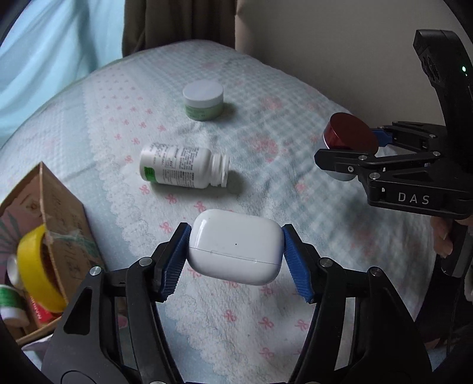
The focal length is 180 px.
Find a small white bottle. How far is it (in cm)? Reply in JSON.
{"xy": [192, 167], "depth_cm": 19.2}
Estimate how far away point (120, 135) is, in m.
0.254
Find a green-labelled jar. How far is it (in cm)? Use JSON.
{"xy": [202, 96], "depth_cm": 26.0}
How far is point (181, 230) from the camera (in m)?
0.098
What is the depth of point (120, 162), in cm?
22.9
